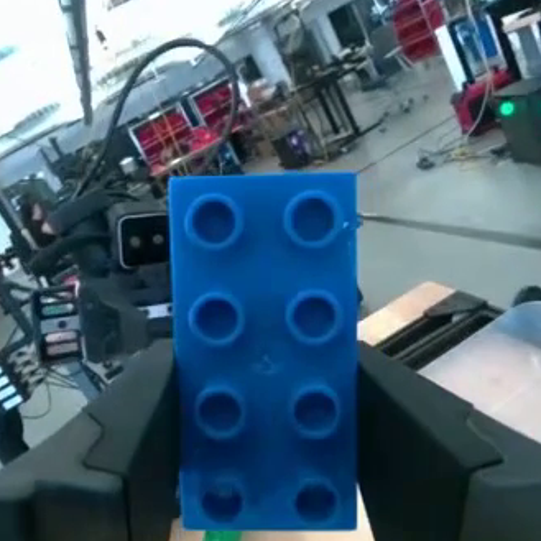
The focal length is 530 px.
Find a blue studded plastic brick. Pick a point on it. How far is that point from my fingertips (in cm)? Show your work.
Where the fingertips would meet: pixel (267, 360), depth ~ 10.9 cm
Blue studded plastic brick: pixel (263, 227), depth ~ 9.0 cm
Forward = object depth - fingertip depth = 9.0 - 10.9 = -1.9 cm
Right of the fingertips ~ -0.2 cm
Down from the fingertips ~ -2.6 cm
Straight-line distance = sqrt(forward**2 + right**2 + down**2) = sqrt((-1.9)**2 + (-0.2)**2 + (-2.6)**2) = 3.2 cm
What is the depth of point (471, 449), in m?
0.063
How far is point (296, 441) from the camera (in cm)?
9.0
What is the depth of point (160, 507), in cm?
7.3
